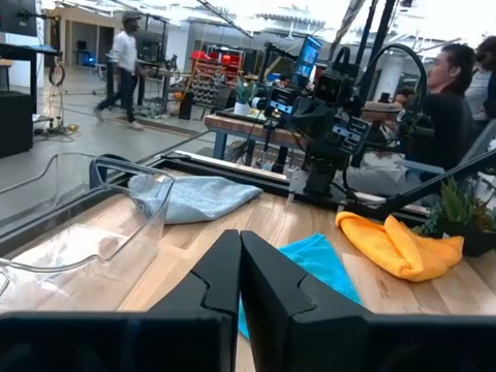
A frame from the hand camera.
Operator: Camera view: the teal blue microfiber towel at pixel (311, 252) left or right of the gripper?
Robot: right
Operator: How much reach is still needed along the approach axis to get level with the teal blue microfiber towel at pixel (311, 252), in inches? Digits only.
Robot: 13.7
